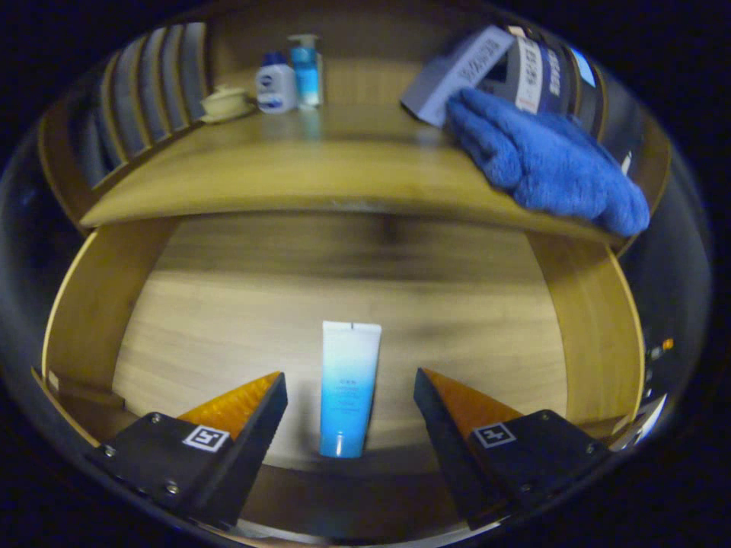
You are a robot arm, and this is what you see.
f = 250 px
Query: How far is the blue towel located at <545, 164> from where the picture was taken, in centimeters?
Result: Depth: 11.6 cm.
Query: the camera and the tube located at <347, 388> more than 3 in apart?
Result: Yes.
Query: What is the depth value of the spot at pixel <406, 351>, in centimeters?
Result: 20.8 cm, roughly.
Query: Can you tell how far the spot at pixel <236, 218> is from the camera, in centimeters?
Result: It's roughly 29.8 cm from the lens.
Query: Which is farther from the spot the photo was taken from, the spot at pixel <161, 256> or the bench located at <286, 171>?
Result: The spot at pixel <161, 256> is the farther one.
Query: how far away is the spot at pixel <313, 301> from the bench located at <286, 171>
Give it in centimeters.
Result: My estimate is 13.6 cm.
